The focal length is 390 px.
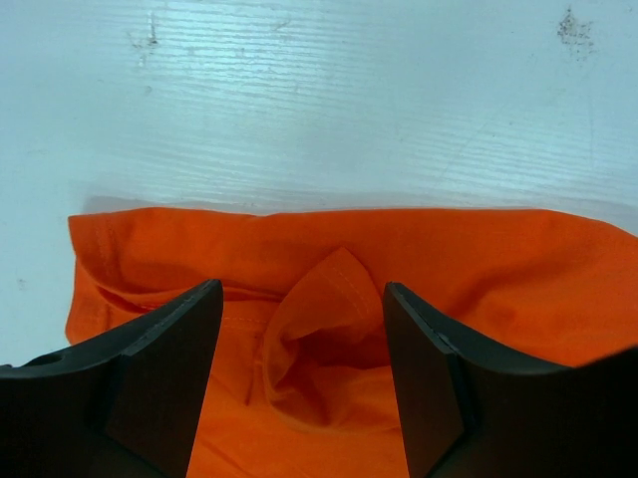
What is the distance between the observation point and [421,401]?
0.095 m

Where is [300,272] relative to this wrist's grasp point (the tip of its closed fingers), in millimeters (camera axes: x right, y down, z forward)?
(-2, -3, 49)

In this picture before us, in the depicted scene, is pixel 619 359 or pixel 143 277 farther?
pixel 143 277

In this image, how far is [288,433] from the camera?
0.224m

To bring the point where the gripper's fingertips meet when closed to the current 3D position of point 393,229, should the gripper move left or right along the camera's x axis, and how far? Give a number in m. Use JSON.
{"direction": "right", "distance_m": 0.044}

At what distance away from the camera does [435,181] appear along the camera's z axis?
0.636ft

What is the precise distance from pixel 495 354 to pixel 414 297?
0.148ft

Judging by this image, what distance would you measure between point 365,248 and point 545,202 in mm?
95

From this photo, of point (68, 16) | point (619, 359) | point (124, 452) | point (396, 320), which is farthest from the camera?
point (68, 16)

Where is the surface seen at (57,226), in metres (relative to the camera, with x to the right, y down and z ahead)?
(-0.132, -0.010, 0.197)

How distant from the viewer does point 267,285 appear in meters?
0.199

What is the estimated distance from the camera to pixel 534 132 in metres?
0.189

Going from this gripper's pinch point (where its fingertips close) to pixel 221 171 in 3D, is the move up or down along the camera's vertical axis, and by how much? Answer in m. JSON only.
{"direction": "up", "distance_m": 0.053}

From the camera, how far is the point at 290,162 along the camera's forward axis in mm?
191

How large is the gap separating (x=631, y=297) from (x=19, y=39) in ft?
1.044

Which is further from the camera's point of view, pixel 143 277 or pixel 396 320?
pixel 143 277

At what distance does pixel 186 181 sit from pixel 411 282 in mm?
123

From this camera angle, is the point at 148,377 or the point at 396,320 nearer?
the point at 148,377

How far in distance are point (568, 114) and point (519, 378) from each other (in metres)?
0.188

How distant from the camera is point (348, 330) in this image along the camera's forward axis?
197 millimetres

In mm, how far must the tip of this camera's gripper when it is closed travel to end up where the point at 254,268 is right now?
53

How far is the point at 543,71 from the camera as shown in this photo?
0.183 meters

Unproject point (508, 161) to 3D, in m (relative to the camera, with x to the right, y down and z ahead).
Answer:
(0.096, -0.041, 0.192)

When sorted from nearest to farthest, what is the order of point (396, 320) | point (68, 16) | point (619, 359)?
1. point (619, 359)
2. point (396, 320)
3. point (68, 16)

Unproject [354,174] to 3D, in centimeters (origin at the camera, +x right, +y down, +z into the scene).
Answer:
(1.9, -3.5, 19.3)

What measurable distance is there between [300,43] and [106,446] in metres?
0.172

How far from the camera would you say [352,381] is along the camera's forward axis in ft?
0.659
